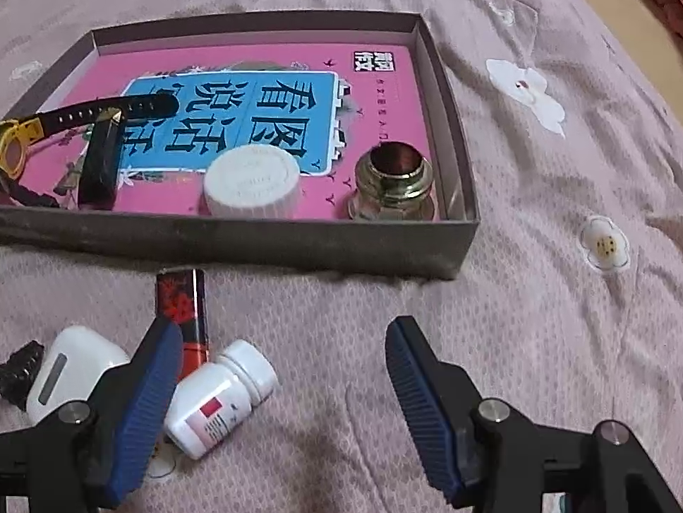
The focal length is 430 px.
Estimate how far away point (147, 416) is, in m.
0.09
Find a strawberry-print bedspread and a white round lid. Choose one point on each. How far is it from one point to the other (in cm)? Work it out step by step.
Strawberry-print bedspread: pixel (610, 286), depth ≈ 18.3 cm
White round lid: pixel (254, 181), depth ≈ 21.3 cm
Difference across the image ≈ 19.7 cm
Depth difference = 21.3 - 18.3 = 3.0 cm
Distance = √(difference across the image² + depth difference²) = √(19.7² + 3.0²) = 19.9 cm
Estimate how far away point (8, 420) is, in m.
0.16
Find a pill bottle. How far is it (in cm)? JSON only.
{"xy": [226, 388], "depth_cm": 14.7}
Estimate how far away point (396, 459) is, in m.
0.14
